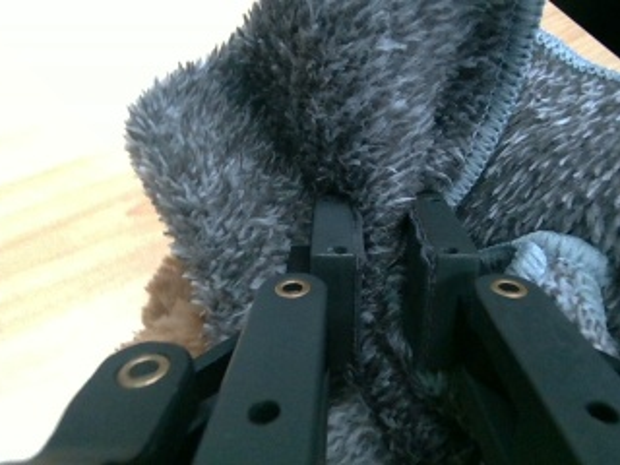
farther target (the spot at pixel (134, 245), the spot at pixel (419, 363)) = the spot at pixel (134, 245)
the spot at pixel (216, 262) depth from viewpoint = 10.7 centimetres
the spot at pixel (97, 245) depth (from camera) = 22.3 centimetres
depth of the spot at pixel (92, 283) = 21.3 centimetres
the spot at pixel (61, 446)-the spot at pixel (500, 179) closer to camera = the spot at pixel (61, 446)
the spot at pixel (61, 446)–the spot at pixel (92, 283) distance = 17.8 centimetres
Distance (the spot at pixel (134, 245), the spot at pixel (500, 179)) = 18.1 centimetres
